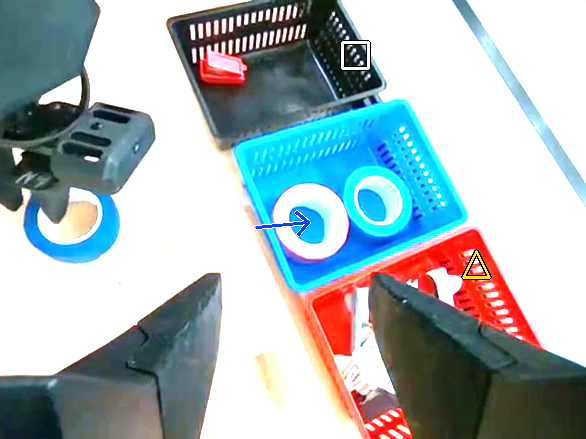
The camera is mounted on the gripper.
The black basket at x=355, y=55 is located 29.3 cm from the end effector's fingertips.
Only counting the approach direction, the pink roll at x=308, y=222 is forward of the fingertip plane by 21.3 cm.
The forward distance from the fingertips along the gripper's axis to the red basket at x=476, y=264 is 17.8 cm.
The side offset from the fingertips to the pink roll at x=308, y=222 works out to 2.6 cm to the right.
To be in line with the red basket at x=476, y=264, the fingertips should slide 15.4 cm to the right.
